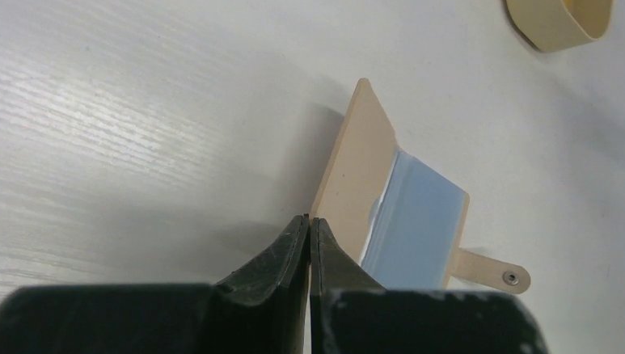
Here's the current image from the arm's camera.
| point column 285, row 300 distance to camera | 7 cm |
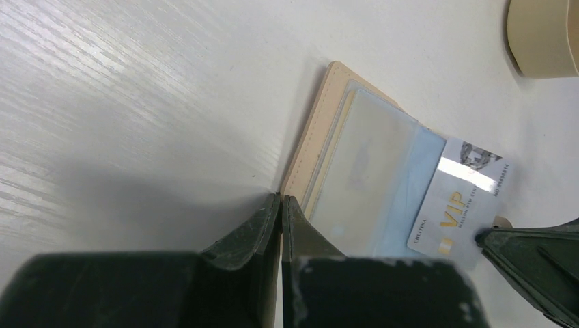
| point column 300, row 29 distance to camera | 15 cm |
